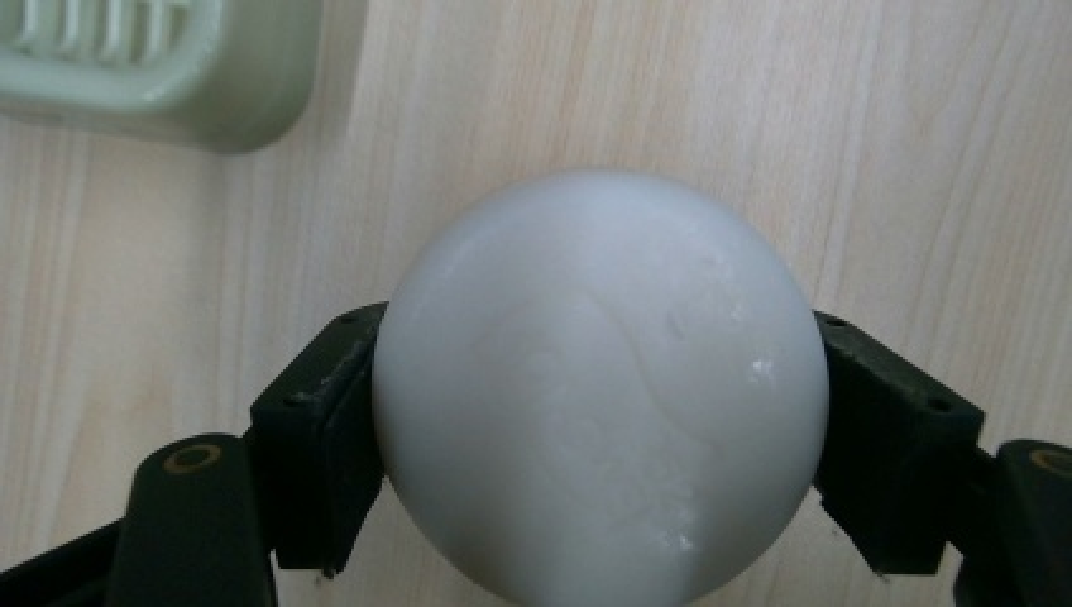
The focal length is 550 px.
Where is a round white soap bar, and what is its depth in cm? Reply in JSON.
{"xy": [600, 373], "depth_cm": 6.7}
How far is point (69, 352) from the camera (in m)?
0.14
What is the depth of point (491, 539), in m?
0.07
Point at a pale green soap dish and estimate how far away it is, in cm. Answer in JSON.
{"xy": [175, 69], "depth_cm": 9.6}
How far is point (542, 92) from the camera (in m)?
0.13
